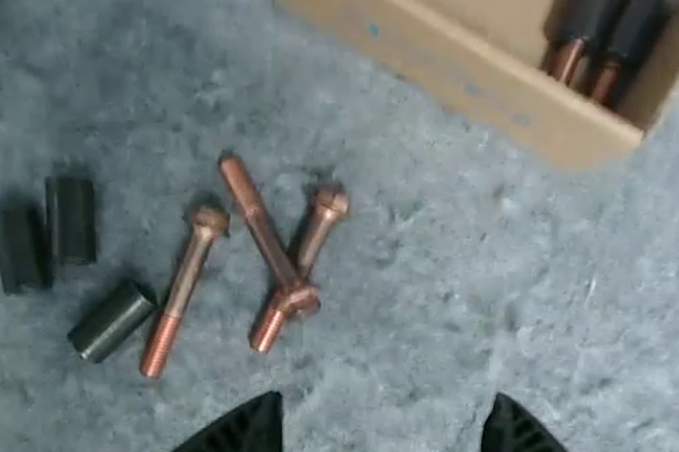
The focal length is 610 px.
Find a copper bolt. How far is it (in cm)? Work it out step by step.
Pixel: (210, 222)
Opposite edges: (155, 376), (215, 208)
Size in pixels = sqrt((215 - 155)**2 + (376 - 208)**2) = 178 px
True size ~ 7.3 cm
Depth = focal length * true size / size in pixels = 610 * 7.3 / 178 = 25.0 cm
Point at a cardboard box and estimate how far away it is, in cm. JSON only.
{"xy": [464, 34], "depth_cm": 21.5}
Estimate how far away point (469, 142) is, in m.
0.266
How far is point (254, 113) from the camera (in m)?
0.263
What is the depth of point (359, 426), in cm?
25.6
